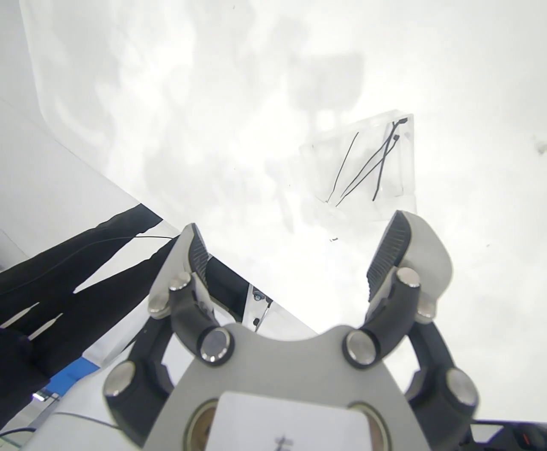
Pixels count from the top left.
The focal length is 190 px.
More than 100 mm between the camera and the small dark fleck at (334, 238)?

yes

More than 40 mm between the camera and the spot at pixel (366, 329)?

yes

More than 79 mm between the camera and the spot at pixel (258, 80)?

yes

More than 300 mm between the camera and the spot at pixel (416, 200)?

no

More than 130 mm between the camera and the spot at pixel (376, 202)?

yes

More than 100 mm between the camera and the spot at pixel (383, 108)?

yes

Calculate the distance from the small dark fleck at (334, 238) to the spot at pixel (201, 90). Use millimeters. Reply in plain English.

In the real scene, the small dark fleck at (334, 238) and the spot at pixel (201, 90) are separated by 241 mm, point to point.

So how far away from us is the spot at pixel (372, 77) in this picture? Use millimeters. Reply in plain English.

Looking through the camera, the spot at pixel (372, 77) is about 167 mm away.

